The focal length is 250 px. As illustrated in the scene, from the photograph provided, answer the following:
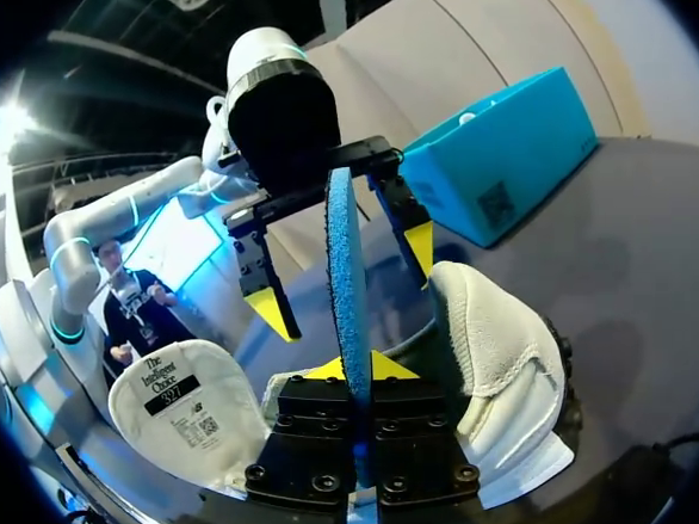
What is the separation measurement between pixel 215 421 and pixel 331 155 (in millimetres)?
184

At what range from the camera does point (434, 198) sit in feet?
1.14

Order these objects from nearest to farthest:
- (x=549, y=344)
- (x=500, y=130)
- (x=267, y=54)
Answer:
(x=549, y=344) < (x=267, y=54) < (x=500, y=130)

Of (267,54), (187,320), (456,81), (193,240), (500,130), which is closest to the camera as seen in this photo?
(267,54)

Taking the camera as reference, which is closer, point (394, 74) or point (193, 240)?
point (394, 74)

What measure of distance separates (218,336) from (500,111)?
254.5 centimetres

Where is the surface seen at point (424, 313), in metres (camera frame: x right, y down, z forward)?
(0.083, 0.057, 0.268)

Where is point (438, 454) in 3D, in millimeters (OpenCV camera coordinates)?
(24, 53, 51)

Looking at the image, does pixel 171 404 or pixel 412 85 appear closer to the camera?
pixel 171 404

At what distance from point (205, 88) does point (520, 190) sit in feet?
18.01

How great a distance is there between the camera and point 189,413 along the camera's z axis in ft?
0.32

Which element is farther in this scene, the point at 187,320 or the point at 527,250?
the point at 187,320

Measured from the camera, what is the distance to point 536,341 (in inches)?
2.51

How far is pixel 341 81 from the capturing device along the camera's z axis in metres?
1.41

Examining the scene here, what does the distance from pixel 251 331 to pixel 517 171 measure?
823mm

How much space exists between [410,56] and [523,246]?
1774mm

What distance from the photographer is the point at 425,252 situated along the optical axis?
14.7cm

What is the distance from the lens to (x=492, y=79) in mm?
1195

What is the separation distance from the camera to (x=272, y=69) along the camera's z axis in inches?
4.18

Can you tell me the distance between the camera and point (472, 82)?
126.1 cm

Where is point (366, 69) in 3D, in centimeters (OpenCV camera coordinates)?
(10.2, -137.1, 141.0)

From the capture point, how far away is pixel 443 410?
0.230 feet

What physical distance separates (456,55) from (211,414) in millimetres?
2022
